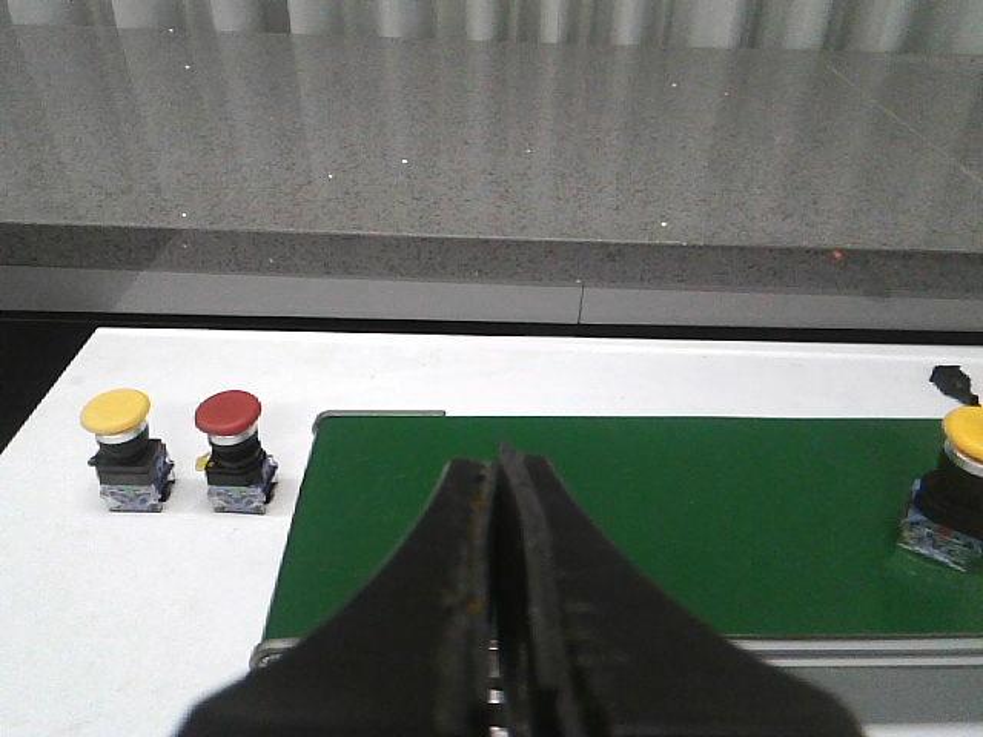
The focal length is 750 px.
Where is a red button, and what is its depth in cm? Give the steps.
Pixel: (226, 413)
Opposite edges: (195, 413), (260, 413)
Span in pixels = 260 - 195 = 65 px
Actual span ~ 3.7 cm
Distance from the camera = focal length * actual span / span in pixels = 750 * 3.7 / 65 = 42.7 cm
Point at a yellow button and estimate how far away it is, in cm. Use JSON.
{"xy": [117, 410], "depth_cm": 44.8}
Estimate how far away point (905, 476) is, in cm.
42.2
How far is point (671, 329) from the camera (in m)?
0.654
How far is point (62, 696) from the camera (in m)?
0.378
